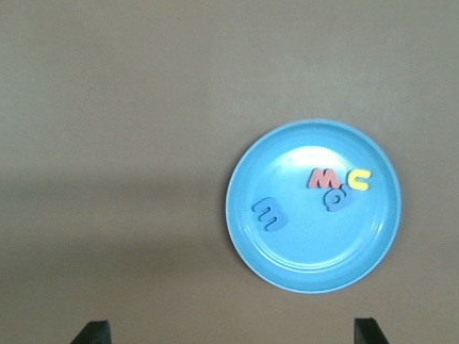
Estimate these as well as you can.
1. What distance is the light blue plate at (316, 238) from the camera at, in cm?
approximately 48.2 centimeters
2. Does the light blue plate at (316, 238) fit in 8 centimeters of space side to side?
no
